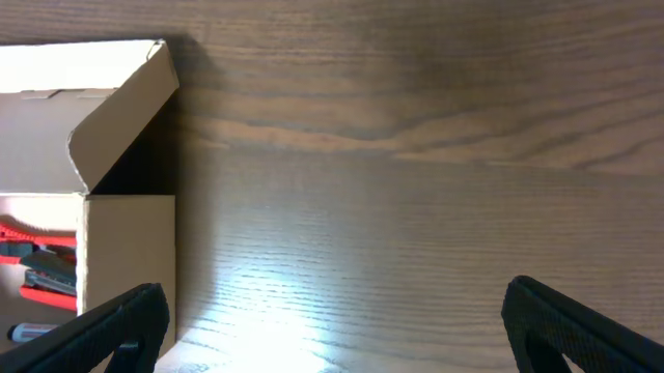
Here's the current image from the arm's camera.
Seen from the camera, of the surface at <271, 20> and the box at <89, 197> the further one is the surface at <271, 20>.
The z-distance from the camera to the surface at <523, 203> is 26.8 cm.
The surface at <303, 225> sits 28.6 cm from the camera.
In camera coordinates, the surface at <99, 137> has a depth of 21.0 cm.
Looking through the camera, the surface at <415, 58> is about 27.6 cm away.
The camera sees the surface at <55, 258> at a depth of 29.4 cm.
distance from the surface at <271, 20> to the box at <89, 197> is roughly 19.7 cm
